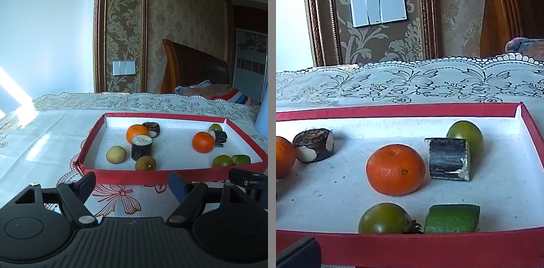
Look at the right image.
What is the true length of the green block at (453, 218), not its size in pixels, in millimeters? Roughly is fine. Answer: Approximately 30 millimetres
